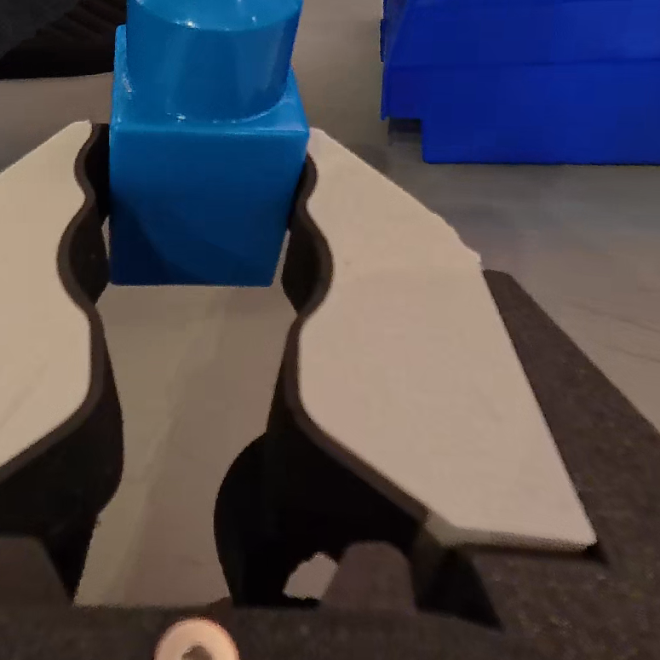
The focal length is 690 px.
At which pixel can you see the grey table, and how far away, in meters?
[569,242], 0.281 meters

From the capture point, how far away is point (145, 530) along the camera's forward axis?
0.198m

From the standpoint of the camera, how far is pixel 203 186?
108mm

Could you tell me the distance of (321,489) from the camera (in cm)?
7.6

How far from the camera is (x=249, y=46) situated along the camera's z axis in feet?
0.302

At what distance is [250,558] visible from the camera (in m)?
0.193

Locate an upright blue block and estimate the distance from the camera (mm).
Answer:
(206,127), 100 mm

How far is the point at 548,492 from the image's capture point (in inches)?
2.96

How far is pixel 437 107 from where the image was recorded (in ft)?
0.959

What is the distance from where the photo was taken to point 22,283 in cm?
8.2
